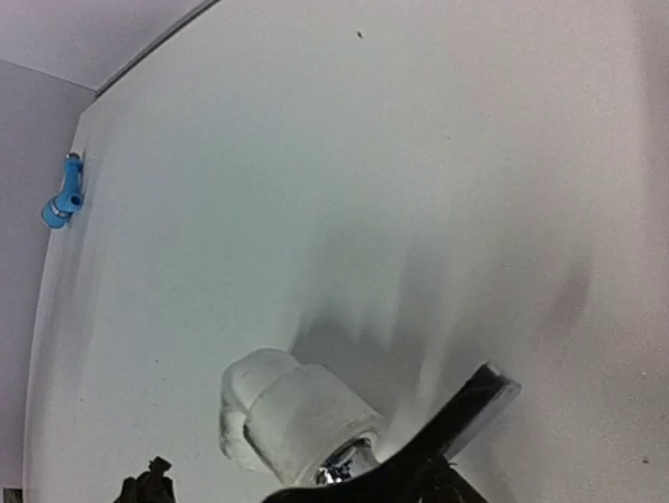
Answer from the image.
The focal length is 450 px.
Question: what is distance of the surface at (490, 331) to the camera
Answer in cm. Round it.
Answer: 13

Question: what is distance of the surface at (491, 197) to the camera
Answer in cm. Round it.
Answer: 14

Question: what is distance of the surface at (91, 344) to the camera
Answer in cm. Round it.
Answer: 38

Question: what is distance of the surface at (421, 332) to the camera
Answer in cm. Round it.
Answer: 15

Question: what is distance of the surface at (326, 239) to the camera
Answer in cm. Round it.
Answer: 19

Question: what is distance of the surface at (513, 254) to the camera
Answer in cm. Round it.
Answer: 13

